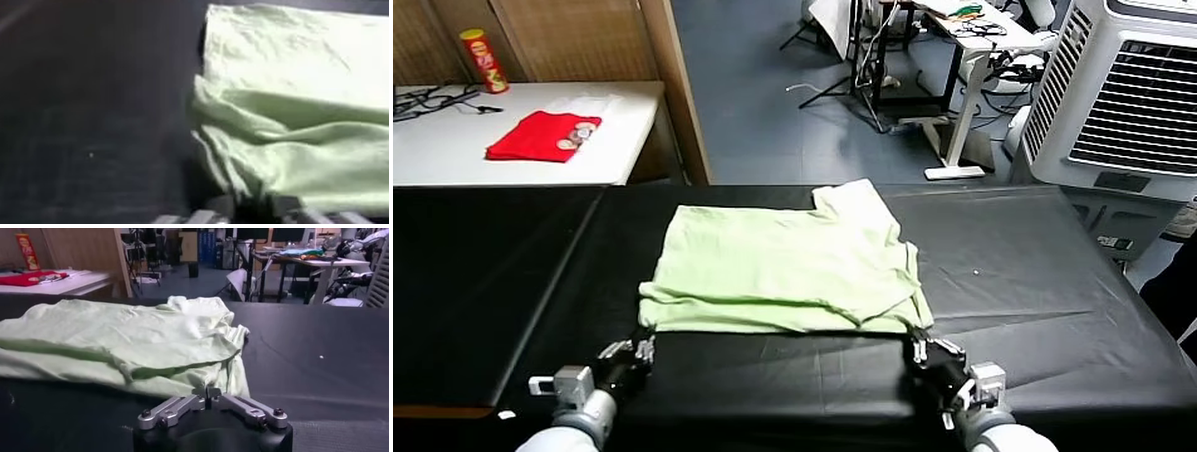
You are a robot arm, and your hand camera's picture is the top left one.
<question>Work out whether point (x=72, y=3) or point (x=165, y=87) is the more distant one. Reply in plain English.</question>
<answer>I think point (x=72, y=3).</answer>
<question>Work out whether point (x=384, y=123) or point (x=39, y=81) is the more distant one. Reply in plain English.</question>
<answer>I think point (x=39, y=81).</answer>
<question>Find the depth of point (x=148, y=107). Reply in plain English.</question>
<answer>It's 12.8 inches away.</answer>
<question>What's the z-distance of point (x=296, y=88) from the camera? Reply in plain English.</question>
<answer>The depth is 13.1 inches.</answer>
